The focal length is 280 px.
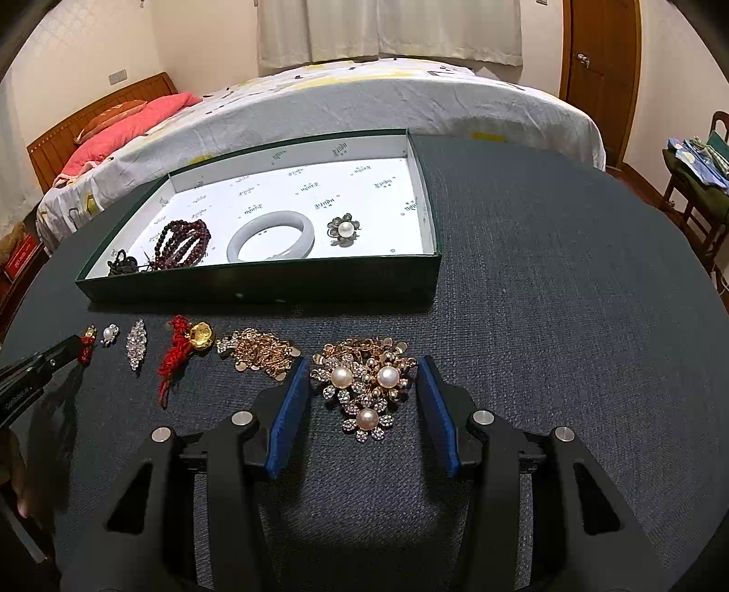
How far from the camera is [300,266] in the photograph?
0.458 feet

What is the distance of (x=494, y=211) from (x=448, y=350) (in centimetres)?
14.7

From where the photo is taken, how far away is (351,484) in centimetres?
10.0

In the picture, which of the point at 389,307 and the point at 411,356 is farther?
the point at 389,307

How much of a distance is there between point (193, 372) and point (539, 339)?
20.1 centimetres

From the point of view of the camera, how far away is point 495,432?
67 millimetres

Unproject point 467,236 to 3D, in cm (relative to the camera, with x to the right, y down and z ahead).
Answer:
(7.7, -4.4, 19.8)

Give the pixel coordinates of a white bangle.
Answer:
[271,236]

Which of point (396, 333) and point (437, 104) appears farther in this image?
point (437, 104)

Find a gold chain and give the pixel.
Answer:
(259,354)

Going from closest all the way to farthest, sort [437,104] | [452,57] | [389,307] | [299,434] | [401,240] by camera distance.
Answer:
1. [299,434]
2. [389,307]
3. [401,240]
4. [437,104]
5. [452,57]

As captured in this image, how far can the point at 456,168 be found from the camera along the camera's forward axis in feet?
0.930

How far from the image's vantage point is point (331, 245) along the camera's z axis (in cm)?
19.7

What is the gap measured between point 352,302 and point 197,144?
1.877ft

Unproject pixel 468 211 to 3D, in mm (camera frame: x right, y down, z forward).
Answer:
(88, -72, 221)

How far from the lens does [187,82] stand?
135.4 cm

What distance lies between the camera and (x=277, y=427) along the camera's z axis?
7.4 centimetres

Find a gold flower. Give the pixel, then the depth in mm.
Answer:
(201, 336), 150 mm

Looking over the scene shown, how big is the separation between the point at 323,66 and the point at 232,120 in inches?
46.91

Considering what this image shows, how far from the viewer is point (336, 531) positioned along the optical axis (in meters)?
0.086
